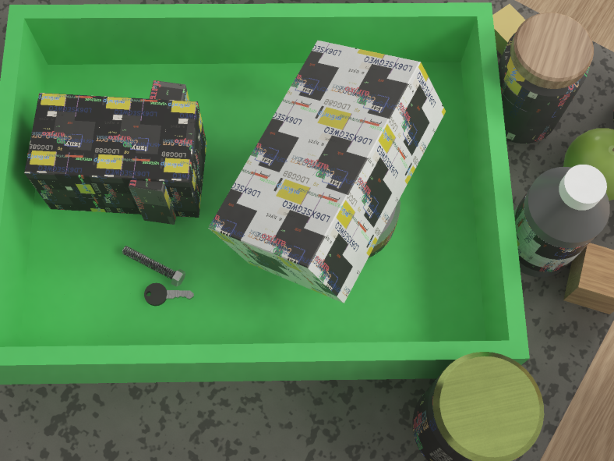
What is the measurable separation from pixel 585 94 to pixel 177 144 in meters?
0.37

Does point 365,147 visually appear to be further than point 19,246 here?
No

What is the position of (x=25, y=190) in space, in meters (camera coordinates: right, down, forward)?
(-0.231, -0.033, 0.696)

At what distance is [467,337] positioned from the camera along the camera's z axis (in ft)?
2.25

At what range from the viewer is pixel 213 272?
0.70 metres

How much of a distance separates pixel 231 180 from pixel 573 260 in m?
0.29

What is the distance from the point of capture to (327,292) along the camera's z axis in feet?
2.03

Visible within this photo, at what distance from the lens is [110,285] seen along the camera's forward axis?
0.69 metres

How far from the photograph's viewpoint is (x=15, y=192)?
2.197ft

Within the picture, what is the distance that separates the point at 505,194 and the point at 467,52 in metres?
0.16

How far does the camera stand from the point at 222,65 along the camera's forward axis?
0.77 meters

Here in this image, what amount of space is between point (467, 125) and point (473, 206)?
0.245 feet

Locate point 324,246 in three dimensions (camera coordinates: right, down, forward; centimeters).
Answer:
(1.2, 1.1, 58.1)

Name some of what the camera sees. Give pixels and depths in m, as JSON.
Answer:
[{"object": "can", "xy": [478, 413], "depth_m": 0.558}, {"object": "bolt", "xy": [155, 266], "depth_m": 0.691}, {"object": "key", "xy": [164, 294], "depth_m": 0.689}, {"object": "jar", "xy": [542, 74], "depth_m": 0.647}]

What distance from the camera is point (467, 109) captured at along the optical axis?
74.7 cm

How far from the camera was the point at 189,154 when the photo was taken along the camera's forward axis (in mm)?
653

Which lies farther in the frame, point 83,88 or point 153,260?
point 83,88

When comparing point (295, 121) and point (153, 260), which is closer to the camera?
point (295, 121)
